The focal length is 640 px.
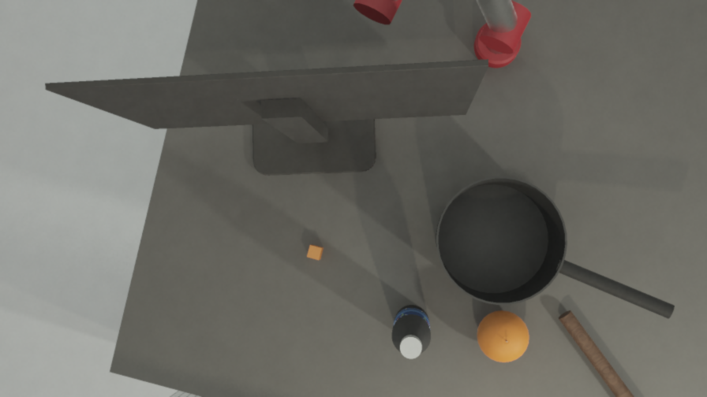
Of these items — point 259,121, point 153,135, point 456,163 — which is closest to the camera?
point 259,121

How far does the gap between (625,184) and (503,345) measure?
34.9 centimetres

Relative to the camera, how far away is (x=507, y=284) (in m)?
1.093

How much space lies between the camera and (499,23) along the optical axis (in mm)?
942

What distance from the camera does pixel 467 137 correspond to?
3.652 feet

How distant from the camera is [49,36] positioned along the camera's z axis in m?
1.991

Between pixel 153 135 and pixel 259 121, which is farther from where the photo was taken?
pixel 153 135

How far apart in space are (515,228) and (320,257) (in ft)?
1.125

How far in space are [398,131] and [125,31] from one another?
121.9 cm

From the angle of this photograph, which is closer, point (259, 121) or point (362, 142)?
point (259, 121)

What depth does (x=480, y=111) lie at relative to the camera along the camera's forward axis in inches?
43.81

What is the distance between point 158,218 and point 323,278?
0.323 metres

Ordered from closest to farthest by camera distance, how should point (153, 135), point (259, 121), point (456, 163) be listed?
1. point (259, 121)
2. point (456, 163)
3. point (153, 135)

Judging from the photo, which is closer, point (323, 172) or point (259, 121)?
point (259, 121)

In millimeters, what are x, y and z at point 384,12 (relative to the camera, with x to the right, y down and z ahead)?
(42, -251, 858)

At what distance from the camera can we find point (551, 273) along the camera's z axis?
3.293 ft

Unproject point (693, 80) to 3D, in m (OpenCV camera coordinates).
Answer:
(0.578, -0.200, 1.080)

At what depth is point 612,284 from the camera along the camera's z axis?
0.957 m

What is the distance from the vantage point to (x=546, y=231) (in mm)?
1090

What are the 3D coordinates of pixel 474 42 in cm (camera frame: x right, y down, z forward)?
(21.0, -27.2, 110.6)

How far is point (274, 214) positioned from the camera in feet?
3.744

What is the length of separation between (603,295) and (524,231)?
0.560 feet

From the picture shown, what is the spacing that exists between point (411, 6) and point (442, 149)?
0.261 meters
